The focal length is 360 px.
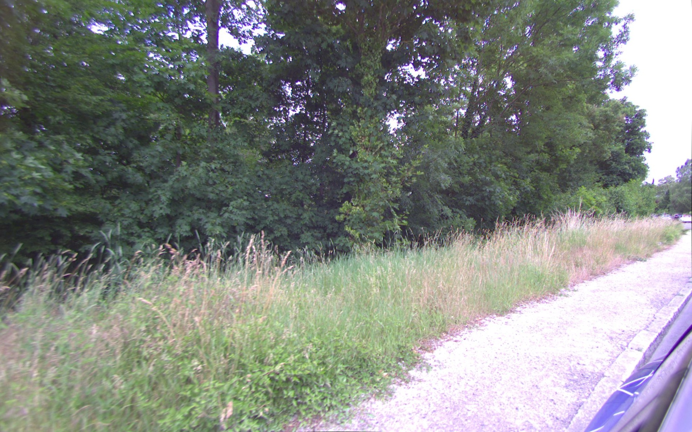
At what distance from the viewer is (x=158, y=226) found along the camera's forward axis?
7.32 meters

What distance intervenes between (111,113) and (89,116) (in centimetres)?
64

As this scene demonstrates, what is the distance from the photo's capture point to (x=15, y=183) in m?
4.57

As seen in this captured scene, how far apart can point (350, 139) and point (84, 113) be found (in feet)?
19.8

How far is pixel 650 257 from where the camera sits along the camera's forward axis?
10.4 m

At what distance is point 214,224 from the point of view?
750cm

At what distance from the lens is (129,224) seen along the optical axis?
24.3ft

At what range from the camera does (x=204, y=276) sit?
10.5m

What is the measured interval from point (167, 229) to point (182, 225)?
52 centimetres

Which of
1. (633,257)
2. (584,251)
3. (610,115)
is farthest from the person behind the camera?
(610,115)

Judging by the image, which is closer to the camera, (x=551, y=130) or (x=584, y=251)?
(x=584, y=251)

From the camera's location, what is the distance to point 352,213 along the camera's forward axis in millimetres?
8304

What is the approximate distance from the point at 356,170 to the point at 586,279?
5.03m

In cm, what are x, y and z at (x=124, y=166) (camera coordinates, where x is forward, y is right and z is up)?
(780, -473, 95)

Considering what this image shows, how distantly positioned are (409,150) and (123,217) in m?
8.40

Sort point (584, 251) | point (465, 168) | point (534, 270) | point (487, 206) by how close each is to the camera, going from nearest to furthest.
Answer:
point (534, 270)
point (584, 251)
point (465, 168)
point (487, 206)

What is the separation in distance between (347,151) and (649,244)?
10389mm

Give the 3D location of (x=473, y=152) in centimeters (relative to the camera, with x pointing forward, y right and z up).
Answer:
(1389, 513, 224)

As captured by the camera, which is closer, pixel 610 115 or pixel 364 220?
pixel 364 220

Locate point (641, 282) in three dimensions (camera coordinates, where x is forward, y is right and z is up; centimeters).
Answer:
(681, 571, -130)

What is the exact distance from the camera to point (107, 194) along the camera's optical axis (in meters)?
7.87

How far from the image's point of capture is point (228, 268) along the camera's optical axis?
9.97 meters
